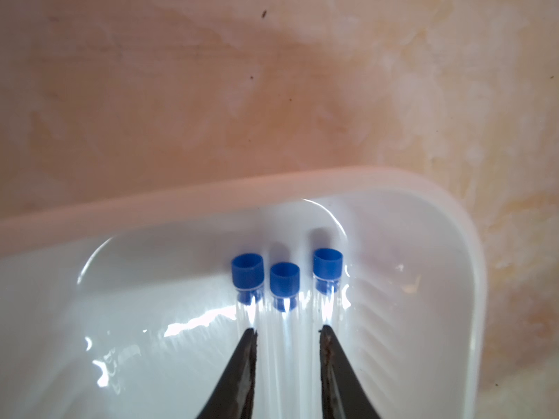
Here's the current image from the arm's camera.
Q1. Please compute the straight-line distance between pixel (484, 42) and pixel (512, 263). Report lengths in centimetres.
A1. 15.8cm

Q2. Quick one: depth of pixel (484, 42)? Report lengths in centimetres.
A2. 13.4cm

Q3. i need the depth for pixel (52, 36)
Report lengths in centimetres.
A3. 8.4cm

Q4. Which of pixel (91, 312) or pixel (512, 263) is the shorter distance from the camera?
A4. pixel (91, 312)

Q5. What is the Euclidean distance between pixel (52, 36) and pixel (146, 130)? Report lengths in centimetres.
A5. 4.0cm

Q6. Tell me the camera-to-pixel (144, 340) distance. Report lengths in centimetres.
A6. 11.4cm

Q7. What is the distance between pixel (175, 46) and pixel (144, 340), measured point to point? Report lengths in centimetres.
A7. 12.4cm

